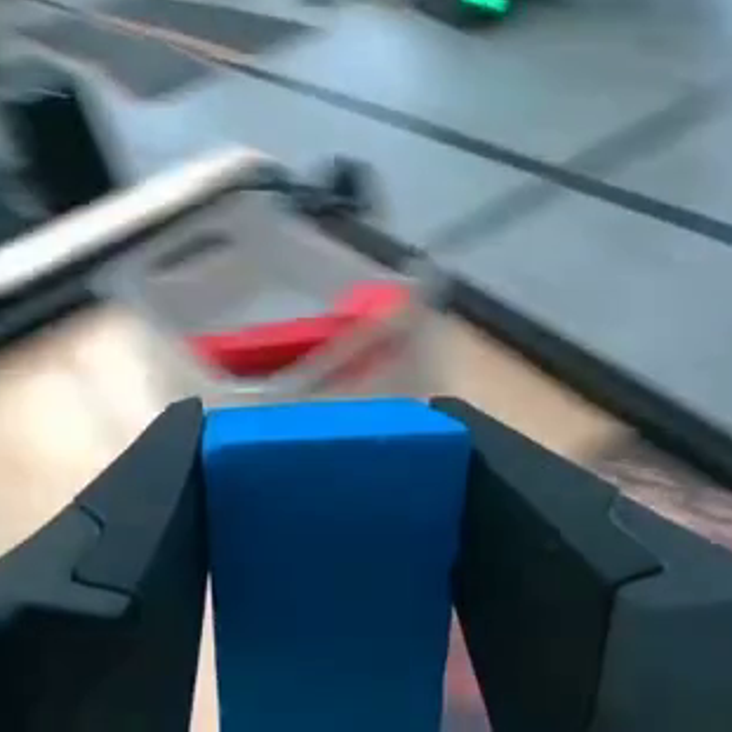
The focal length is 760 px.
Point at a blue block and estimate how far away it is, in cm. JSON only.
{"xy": [335, 502], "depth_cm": 8.4}
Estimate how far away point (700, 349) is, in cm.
152.8
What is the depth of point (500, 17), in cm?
333.6
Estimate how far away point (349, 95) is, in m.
3.062
